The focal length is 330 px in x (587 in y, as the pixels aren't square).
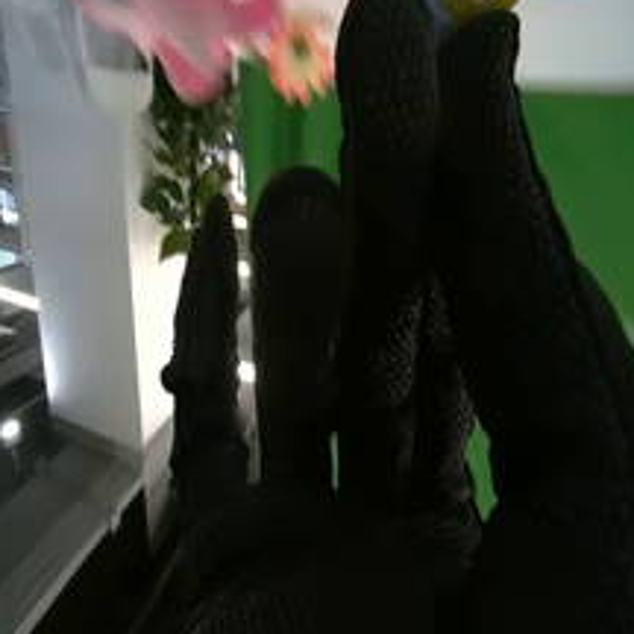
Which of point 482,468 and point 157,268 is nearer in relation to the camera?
point 482,468

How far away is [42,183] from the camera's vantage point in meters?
2.719

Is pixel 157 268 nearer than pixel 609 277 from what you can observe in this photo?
No

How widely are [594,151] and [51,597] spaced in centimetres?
333.3

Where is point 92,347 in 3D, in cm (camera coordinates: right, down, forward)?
(-197.0, 15.2, 290.9)

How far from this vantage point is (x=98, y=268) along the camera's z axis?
2.753 meters

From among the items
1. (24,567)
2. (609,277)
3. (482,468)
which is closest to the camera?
(609,277)

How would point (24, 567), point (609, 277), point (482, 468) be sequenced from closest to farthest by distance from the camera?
1. point (609, 277)
2. point (482, 468)
3. point (24, 567)

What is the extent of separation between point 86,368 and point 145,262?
2.669ft

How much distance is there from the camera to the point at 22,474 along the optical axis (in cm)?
293.1

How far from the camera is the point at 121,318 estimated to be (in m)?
2.791

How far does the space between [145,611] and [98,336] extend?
4.518 ft

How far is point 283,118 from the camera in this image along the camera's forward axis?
1.325 m

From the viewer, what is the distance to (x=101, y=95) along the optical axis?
93.62 inches

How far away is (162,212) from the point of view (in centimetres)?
280.9

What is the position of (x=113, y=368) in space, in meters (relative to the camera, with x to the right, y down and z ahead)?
(-1.779, 0.252, 2.895)

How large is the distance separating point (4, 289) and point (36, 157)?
1796 millimetres

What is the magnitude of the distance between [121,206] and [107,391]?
987mm

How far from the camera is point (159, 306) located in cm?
299.8

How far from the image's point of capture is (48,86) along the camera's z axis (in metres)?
2.545

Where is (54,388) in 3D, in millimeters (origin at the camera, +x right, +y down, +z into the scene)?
(-2447, 377, 3089)

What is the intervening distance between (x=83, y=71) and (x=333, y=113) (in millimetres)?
2181
